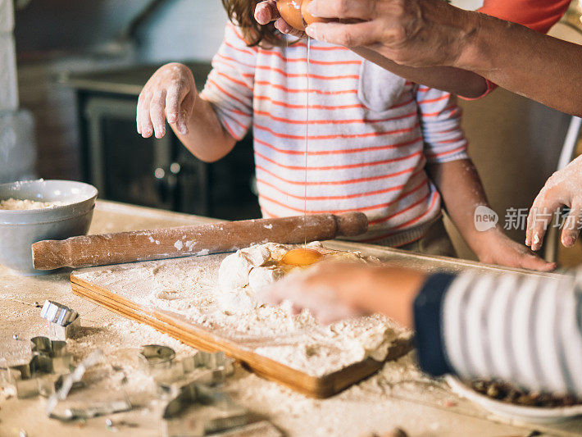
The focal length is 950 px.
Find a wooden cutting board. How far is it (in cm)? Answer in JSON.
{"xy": [234, 345], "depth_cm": 91.1}
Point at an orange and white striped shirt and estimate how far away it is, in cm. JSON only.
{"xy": [336, 132], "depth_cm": 128.7}
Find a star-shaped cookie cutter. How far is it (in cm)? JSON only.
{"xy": [184, 366], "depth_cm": 88.3}
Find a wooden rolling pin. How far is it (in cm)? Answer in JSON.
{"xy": [192, 239], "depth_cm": 114.4}
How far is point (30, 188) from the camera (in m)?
1.193
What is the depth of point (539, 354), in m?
0.728
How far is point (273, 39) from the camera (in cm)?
128.1
